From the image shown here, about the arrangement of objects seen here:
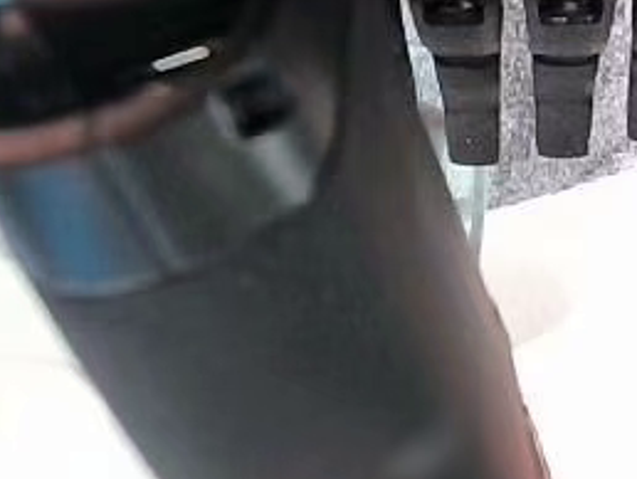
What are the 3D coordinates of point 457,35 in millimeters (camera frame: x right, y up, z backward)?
(27, 40, -141)

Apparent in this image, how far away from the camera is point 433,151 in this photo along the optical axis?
0.257ft

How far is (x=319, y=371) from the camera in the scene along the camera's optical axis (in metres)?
0.07

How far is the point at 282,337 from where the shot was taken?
0.219ft

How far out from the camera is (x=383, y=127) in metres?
0.07

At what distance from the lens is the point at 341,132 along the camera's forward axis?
0.201 feet

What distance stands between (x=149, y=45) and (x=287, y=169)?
0.01 meters

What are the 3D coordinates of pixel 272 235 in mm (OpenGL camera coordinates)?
(-3, 0, -63)

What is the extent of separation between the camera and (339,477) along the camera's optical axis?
7.5cm

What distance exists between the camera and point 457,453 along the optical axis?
78 mm

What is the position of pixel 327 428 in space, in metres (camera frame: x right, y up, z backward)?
(0.001, -0.017, -0.072)

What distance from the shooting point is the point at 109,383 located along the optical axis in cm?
7.0

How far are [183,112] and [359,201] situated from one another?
0.051 feet

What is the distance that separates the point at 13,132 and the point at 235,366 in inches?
0.98

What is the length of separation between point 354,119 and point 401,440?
32 millimetres

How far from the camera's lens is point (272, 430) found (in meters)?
0.07
